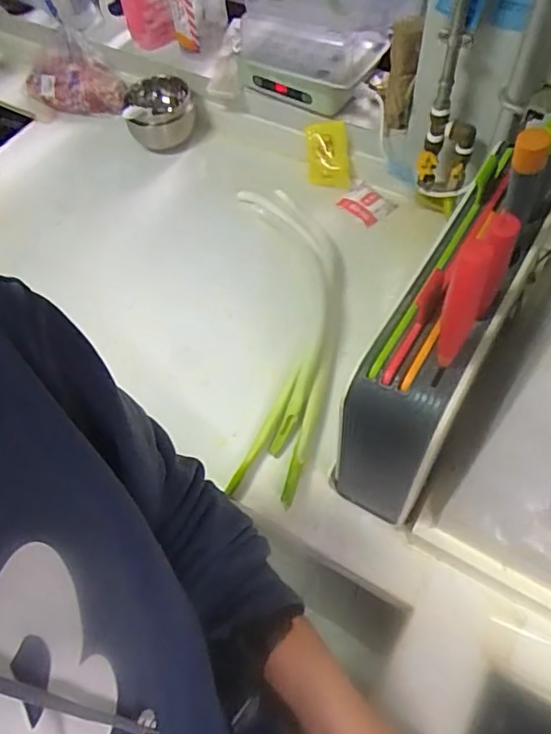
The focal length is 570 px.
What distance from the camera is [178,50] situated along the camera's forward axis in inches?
41.97

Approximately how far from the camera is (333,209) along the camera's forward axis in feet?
3.138

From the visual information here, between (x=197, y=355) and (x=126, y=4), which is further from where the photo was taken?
(x=126, y=4)

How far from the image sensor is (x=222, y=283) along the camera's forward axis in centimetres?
91.9

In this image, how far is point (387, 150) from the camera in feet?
3.043

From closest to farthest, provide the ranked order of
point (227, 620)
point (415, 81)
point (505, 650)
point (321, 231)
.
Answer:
point (227, 620), point (505, 650), point (415, 81), point (321, 231)

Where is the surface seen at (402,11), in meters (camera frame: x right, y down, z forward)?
(0.180, -0.505, 0.806)

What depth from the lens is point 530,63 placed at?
61.8 cm

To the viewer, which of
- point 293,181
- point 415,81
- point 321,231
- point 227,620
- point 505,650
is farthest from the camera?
point 293,181

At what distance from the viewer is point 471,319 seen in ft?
1.335

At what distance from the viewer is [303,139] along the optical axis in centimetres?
99.8

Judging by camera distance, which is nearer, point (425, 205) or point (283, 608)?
point (283, 608)

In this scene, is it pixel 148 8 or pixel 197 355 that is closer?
pixel 197 355

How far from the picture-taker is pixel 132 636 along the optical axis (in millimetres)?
307

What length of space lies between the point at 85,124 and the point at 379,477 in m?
0.951

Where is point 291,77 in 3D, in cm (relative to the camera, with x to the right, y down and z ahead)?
(2.6, -45.4, 88.9)

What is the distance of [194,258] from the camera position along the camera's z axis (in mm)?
968

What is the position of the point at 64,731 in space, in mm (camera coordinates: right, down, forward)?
(-82, 141, 220)

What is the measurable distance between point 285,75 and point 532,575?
30.73 inches

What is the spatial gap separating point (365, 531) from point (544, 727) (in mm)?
250

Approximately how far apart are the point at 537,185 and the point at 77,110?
0.935 m

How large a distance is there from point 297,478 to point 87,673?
0.446 m
